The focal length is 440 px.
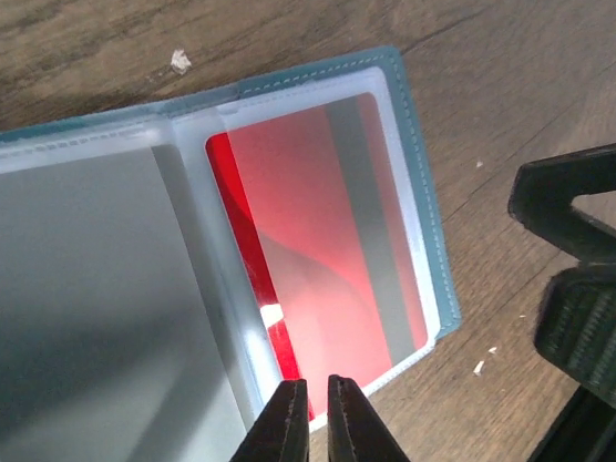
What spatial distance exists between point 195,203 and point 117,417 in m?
0.05

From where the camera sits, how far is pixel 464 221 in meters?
0.17

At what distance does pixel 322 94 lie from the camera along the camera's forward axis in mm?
121

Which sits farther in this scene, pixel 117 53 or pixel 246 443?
pixel 117 53

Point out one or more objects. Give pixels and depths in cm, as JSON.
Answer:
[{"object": "red credit card", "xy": [328, 243], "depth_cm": 12.4}]

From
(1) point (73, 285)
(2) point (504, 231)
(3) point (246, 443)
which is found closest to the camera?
(3) point (246, 443)

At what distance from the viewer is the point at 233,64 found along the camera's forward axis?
12.0 centimetres

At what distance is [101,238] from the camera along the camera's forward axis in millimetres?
92

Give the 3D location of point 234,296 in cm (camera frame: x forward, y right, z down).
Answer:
(11.2, -1.9, 1.7)

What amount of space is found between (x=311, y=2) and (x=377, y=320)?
0.10 m

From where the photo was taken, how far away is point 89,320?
92 mm

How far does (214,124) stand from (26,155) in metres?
0.04

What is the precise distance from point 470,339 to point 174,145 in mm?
142

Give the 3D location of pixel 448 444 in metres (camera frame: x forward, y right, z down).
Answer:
(0.177, 0.059, 0.090)

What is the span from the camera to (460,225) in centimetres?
17.0

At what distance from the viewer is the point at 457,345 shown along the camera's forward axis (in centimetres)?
17.5

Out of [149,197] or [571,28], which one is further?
[571,28]

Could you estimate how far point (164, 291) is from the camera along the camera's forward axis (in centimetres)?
10.1
